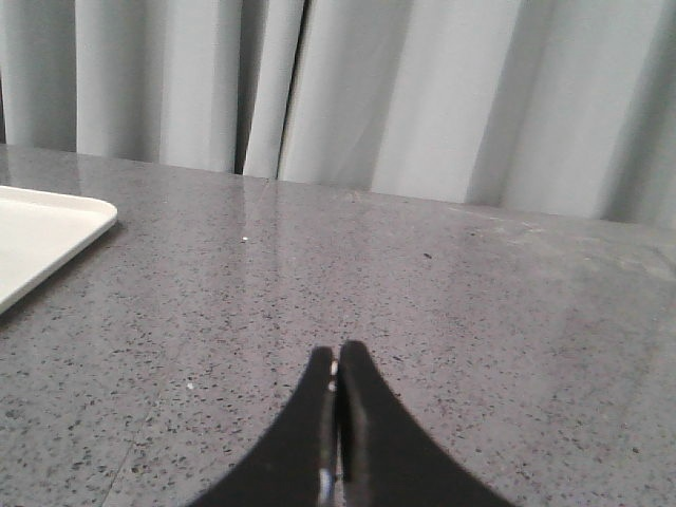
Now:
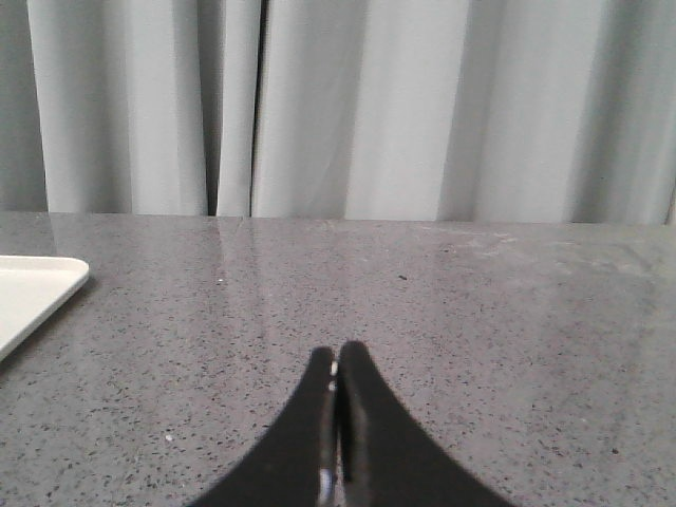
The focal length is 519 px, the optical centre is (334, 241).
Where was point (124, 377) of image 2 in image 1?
[147, 322]
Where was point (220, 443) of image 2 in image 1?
[240, 396]
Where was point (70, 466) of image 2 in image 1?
[92, 402]
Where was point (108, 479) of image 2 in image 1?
[129, 419]
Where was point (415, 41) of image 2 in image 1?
[465, 15]
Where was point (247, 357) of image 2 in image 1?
[270, 316]
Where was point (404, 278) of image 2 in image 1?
[428, 256]
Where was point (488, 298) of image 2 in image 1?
[513, 285]
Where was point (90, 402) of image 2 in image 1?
[113, 343]
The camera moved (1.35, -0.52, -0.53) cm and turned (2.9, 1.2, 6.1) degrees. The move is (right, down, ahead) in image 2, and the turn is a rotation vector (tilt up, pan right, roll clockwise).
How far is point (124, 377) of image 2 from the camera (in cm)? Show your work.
In image 1: (147, 322)
Lens distortion: small
Corrected for the turn = (147, 322) rotated by (-2.9, -1.2, -6.1) degrees = (144, 370)
Disparity in x = 144 − 124 = 20 px
Pixels from centre = 144 − 334 = -190 px
Depth = (focal length × move right − pixels from centre × move ahead) ÷ disparity = (519 × 1.35 − (-190) × (-0.53)) ÷ 20 = (700.65 − 100.7) ÷ 20 = 599.95 ÷ 20 = 30.0 cm
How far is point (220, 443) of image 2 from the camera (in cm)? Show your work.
In image 1: (240, 396)
Lens distortion: small
Corrected for the turn = (240, 396) rotated by (-2.9, -1.2, -6.1) degrees = (246, 436)
Disparity in x = 246 − 220 = 26 px
Pixels from centre = 246 − 334 = -88 px
Depth = (focal length × move right − pixels from centre × move ahead) ÷ disparity = (519 × 1.35 − (-88) × (-0.53)) ÷ 26 = (700.65 − 46.64) ÷ 26 = 654.01 ÷ 26 = 25.2 cm
